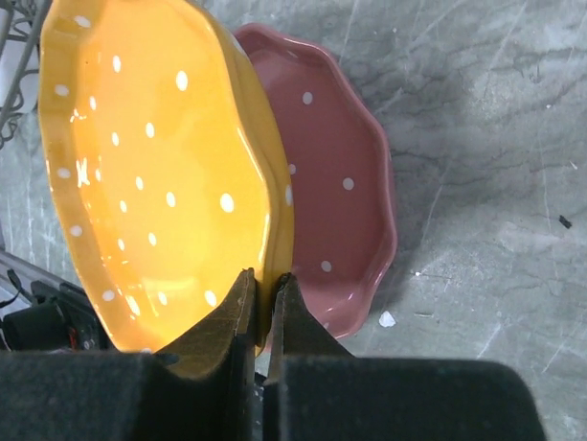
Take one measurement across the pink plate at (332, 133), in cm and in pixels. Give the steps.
True span ≈ 14.2 cm
Opposite edges: (299, 40), (367, 315)
Span in the image = √((367 - 299)² + (315 - 40)²) = 283 px
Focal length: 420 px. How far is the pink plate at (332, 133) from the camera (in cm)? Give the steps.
Distance = focal length · true span / span in the image = 420 · 14.2 / 283 = 21.1 cm
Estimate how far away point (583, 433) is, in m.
0.18
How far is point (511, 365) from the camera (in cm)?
19.1
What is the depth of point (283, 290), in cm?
11.9
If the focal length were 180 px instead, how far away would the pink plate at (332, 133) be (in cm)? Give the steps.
Distance = focal length · true span / span in the image = 180 · 14.2 / 283 = 9.0 cm
